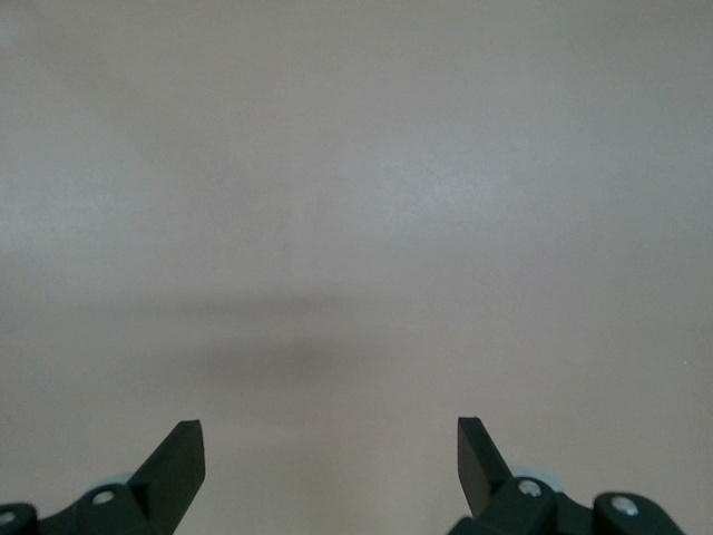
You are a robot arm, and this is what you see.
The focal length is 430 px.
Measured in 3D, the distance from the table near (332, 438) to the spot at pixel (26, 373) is 48.0 centimeters.
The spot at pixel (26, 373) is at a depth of 65.4 centimeters.
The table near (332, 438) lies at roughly 64.6 centimeters from the camera.
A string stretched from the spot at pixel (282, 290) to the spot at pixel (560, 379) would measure 42.7 centimeters.
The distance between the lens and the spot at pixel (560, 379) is 62.6 centimeters.
